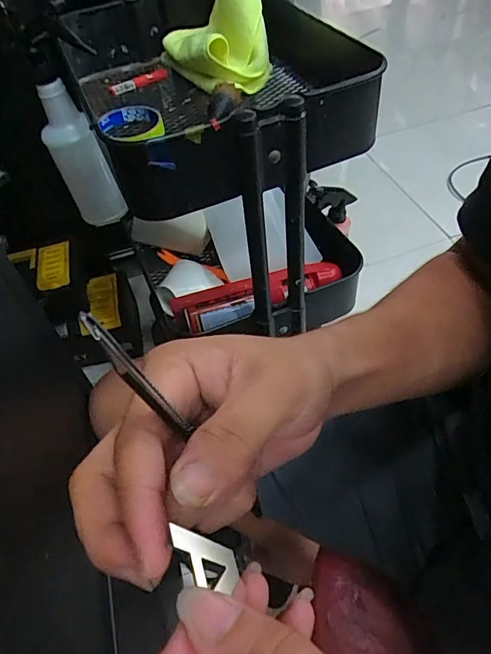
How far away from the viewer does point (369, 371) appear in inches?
10.95

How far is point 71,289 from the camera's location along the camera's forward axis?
1052 mm

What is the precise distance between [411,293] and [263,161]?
0.210 metres

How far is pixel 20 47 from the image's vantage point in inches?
23.53

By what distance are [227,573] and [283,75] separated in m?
0.663

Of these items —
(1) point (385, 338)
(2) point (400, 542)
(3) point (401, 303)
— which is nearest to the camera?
(1) point (385, 338)

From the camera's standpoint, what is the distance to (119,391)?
0.533m

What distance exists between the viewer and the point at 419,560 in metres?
0.412

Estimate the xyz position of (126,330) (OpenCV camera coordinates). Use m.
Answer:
(-0.298, 0.008, 1.182)

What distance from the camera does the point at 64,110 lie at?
2.155 ft

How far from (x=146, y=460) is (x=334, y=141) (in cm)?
42.2

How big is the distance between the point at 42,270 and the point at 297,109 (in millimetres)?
836

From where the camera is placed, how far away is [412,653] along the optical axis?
0.460 m

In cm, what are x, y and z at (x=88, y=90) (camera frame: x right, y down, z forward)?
(-22.8, -34.3, 67.7)

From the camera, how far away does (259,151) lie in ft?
1.489

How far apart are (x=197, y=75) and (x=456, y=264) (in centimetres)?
46.0

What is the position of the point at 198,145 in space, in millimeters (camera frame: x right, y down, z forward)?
(-43, -167, 430)

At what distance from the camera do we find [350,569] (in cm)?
50.9

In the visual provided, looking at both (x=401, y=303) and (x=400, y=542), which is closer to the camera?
(x=401, y=303)

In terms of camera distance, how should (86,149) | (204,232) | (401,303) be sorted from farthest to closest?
(204,232) > (86,149) > (401,303)

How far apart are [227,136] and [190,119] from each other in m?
0.230

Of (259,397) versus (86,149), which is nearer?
(259,397)

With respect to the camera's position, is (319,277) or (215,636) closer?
(215,636)
